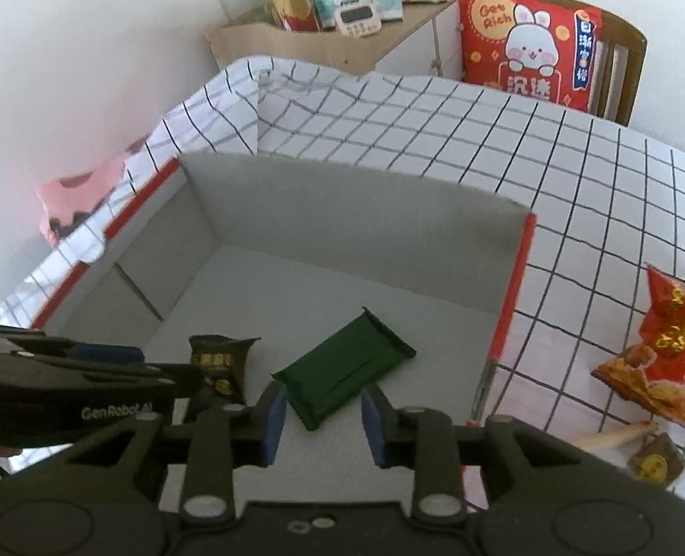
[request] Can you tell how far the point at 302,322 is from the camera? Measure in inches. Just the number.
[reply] 12.0
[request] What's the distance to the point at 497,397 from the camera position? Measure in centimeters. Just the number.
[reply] 24.4
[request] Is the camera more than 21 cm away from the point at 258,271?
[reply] yes
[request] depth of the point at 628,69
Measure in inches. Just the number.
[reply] 26.5
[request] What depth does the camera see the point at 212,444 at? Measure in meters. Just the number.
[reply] 0.073
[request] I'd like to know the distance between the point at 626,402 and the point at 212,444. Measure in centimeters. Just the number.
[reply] 27.3
